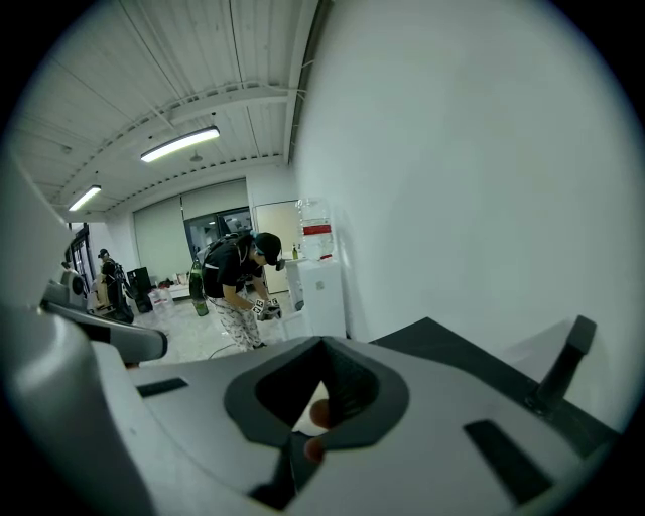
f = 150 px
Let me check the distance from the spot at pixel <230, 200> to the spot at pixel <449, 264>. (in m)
3.85 meters
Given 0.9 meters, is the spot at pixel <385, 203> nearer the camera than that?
yes
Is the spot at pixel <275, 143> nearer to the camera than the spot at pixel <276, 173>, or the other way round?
the spot at pixel <275, 143>
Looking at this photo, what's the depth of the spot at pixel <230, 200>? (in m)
2.98 meters
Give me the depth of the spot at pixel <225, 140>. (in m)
1.89 meters
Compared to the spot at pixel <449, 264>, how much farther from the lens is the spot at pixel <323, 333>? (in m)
0.73 meters
